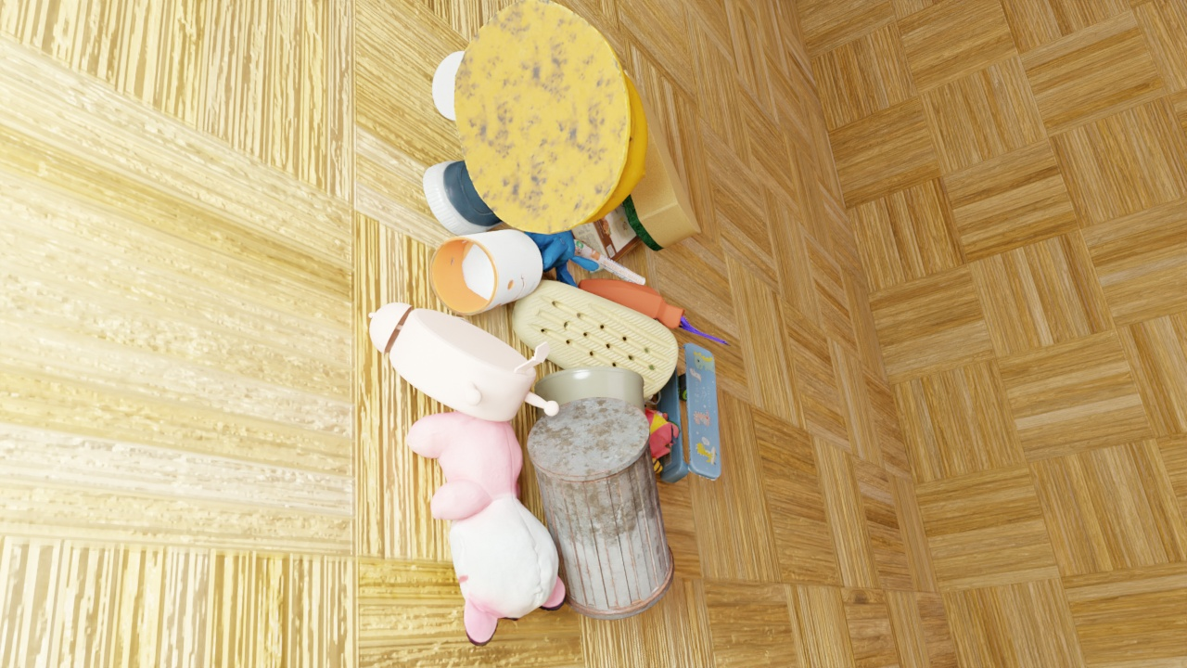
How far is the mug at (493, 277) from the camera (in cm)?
92.1
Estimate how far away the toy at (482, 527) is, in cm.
80.8
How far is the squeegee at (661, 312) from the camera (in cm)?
118.0
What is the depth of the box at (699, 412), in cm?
125.1
